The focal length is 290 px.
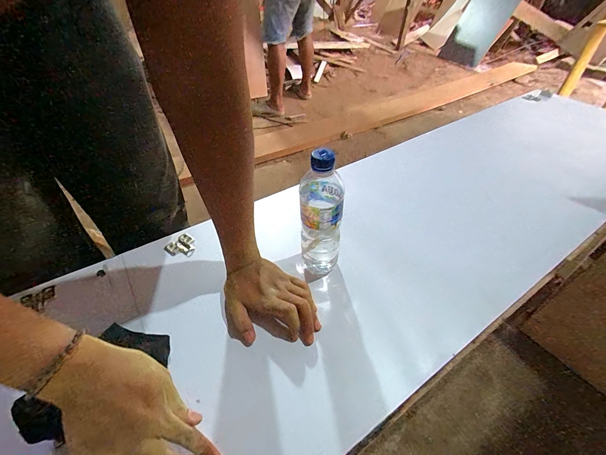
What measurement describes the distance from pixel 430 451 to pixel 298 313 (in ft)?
2.000

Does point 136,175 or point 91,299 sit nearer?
point 91,299

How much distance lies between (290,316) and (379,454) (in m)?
0.569

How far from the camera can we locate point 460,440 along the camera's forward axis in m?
0.711

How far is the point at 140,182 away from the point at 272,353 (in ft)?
1.359

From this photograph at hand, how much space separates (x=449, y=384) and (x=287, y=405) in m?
0.662

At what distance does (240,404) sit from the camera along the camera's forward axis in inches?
14.85

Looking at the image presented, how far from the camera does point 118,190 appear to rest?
0.557 meters

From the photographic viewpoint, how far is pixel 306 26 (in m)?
2.290

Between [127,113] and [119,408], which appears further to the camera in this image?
[127,113]

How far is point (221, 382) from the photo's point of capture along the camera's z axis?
0.394m

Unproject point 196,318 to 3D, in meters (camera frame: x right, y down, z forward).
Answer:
(-0.167, 0.142, 0.457)

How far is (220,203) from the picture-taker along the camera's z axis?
39.8 centimetres

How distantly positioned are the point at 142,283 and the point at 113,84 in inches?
13.18

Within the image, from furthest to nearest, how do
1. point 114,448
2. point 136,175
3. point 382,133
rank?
point 382,133 → point 136,175 → point 114,448

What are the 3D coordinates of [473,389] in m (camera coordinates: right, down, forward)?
(0.470, 0.445, 0.802)

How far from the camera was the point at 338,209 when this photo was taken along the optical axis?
1.353 feet

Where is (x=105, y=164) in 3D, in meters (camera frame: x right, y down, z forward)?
(-0.360, -0.114, 0.531)

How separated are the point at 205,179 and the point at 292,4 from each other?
202.8cm

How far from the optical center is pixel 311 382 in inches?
15.37

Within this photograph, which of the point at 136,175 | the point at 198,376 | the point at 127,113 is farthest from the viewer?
the point at 136,175

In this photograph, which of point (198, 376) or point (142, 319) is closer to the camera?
point (198, 376)

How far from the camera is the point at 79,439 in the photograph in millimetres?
278
